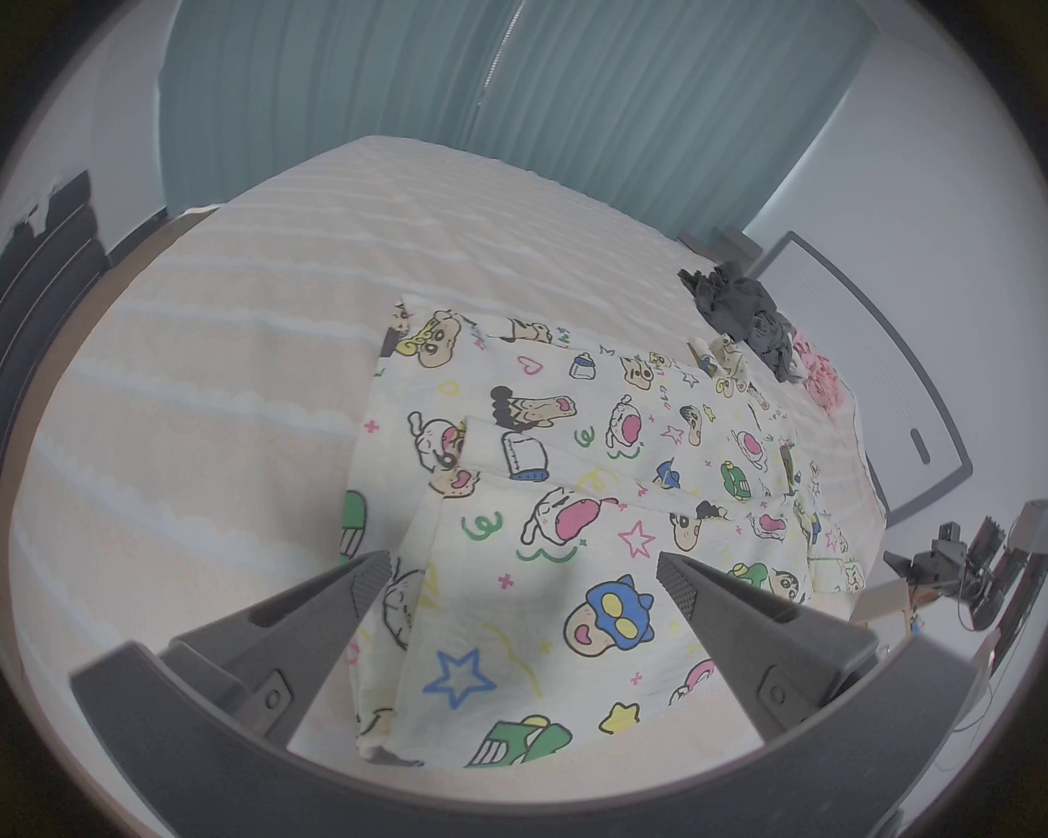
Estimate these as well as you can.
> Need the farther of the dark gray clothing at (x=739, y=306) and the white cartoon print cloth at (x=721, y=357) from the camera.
The dark gray clothing.
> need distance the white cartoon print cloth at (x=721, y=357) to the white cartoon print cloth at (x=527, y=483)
16.7 inches.
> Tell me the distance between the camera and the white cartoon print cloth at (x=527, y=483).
6.3 inches.
